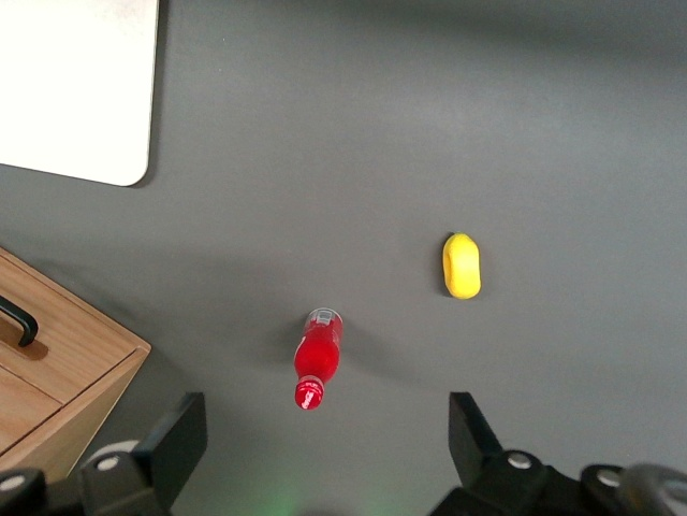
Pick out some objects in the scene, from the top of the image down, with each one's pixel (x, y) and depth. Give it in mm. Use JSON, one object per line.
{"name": "white board", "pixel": [76, 76], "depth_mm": 514}
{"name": "yellow object", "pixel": [461, 254], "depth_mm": 519}
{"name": "red bottle", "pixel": [317, 355], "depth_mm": 470}
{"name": "wooden drawer box", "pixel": [57, 389], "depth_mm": 440}

